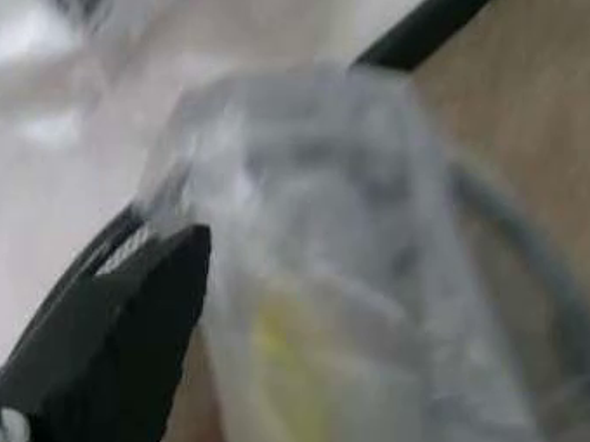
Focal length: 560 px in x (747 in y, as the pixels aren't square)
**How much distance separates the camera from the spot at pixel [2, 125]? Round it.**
about 38 cm

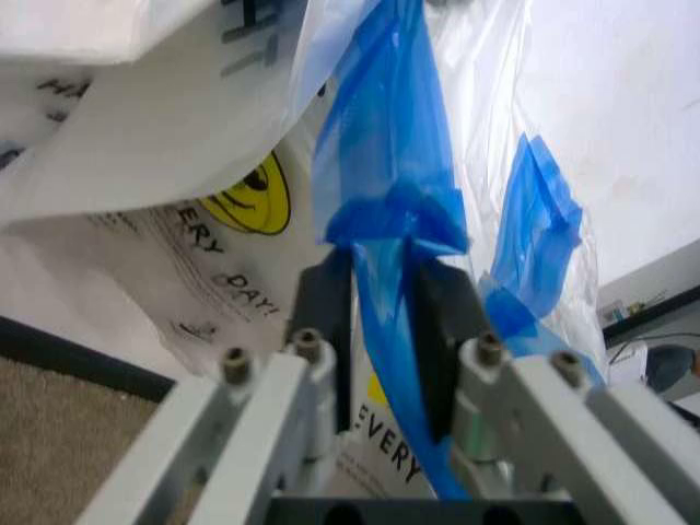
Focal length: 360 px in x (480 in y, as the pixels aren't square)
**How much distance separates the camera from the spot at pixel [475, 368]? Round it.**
about 9 cm

